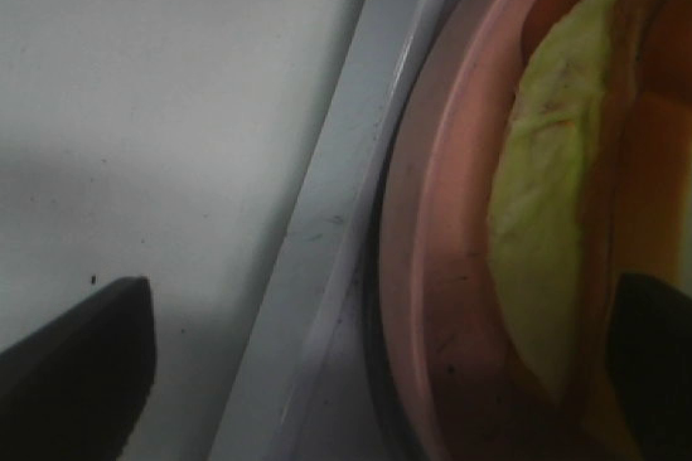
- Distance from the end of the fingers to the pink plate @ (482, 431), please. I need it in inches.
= 3.8
